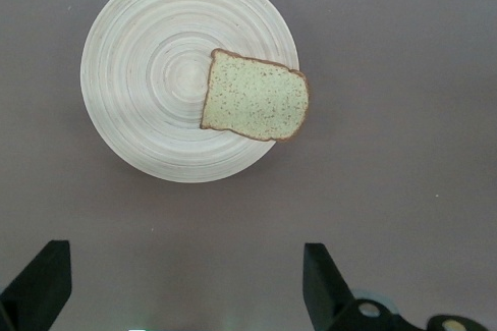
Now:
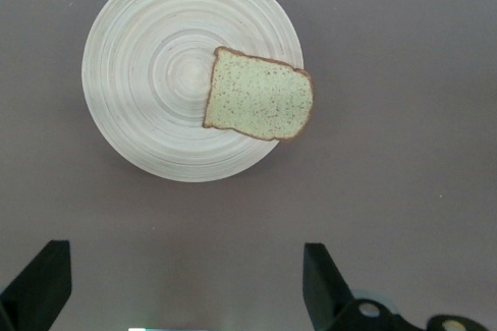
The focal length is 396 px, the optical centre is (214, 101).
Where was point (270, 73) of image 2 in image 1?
[266, 75]
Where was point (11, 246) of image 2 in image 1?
[11, 249]
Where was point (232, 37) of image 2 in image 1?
[228, 39]
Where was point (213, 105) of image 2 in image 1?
[210, 106]
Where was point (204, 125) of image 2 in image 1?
[201, 127]
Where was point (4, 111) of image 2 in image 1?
[4, 114]
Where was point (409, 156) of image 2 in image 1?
[406, 156]
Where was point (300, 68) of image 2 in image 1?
[296, 69]
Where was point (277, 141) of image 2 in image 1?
[274, 141]
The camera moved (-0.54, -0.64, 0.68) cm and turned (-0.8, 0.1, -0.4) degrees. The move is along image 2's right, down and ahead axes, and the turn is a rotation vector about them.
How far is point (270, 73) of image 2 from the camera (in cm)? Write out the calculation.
Same point in image 1: (266, 75)
Lens distortion: small
Without the rotation = (266, 75) rotated by (0.8, -0.1, 0.4) degrees = (266, 70)
Parallax in x = 266 - 270 = -4 px, too small to triangulate
Depth by eye: about 52.7 cm
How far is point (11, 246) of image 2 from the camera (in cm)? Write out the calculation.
Same point in image 1: (11, 249)
Lens distortion: small
Without the rotation = (11, 249) rotated by (0.8, -0.1, 0.4) degrees = (10, 241)
Parallax in y = 241 - 246 = -5 px, too small to triangulate
Depth by eye: about 62.4 cm
